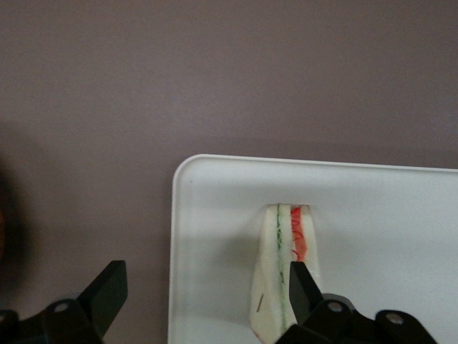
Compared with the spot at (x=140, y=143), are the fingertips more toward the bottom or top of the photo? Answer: Bottom.
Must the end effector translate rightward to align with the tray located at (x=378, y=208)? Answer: Yes.
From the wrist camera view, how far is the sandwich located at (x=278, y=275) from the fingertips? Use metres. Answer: 0.128 m.
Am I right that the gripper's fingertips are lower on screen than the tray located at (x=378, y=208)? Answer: Yes.
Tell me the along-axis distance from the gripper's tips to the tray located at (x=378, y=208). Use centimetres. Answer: 14.6 cm.
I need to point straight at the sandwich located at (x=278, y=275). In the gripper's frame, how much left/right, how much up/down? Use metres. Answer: Right 0.058 m, down 0.061 m.
